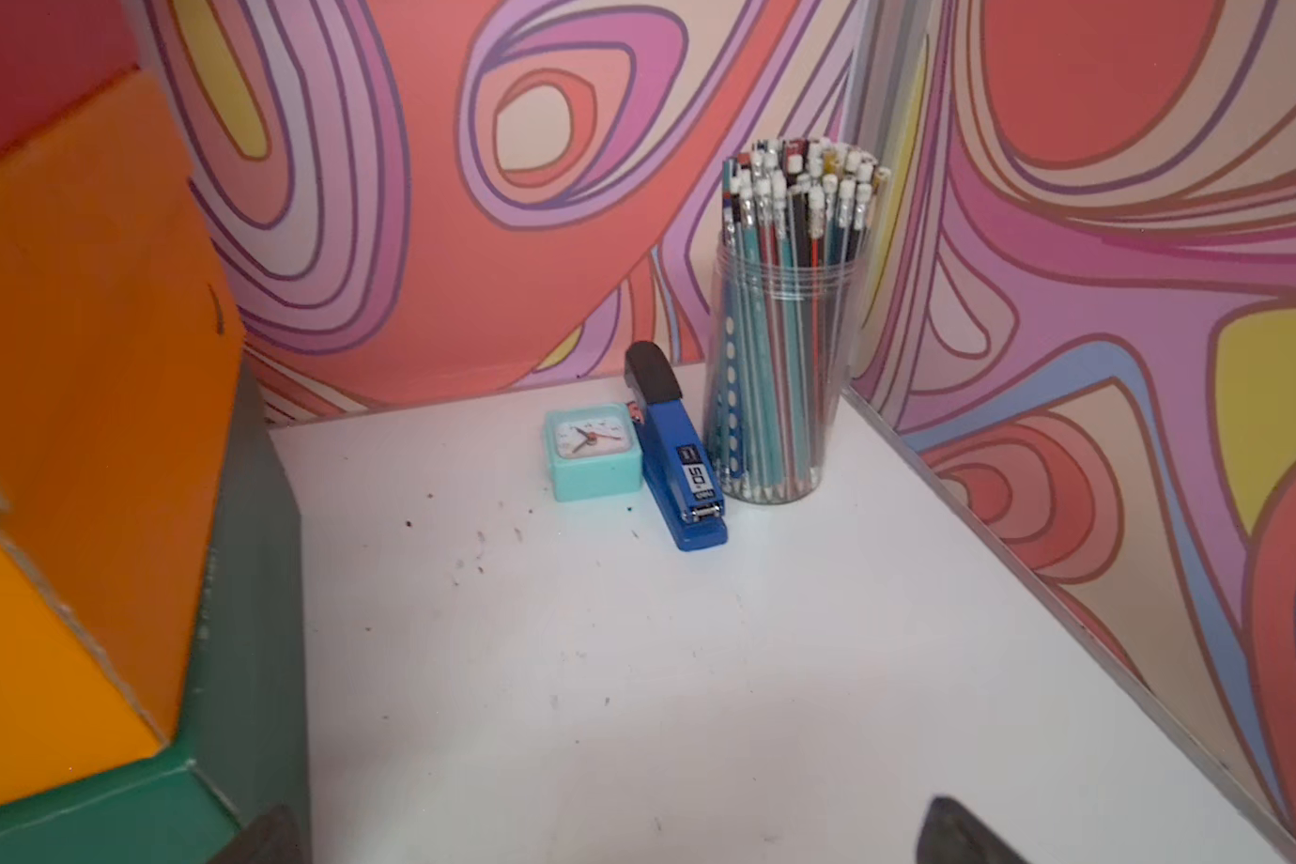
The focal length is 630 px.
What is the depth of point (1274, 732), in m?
0.284
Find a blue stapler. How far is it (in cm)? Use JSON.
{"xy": [675, 463], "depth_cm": 40.7}
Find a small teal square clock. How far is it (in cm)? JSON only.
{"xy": [594, 447], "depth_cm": 43.3}
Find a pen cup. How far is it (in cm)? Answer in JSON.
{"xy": [781, 306], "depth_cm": 34.3}
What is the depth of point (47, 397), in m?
0.145
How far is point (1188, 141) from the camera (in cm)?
28.6
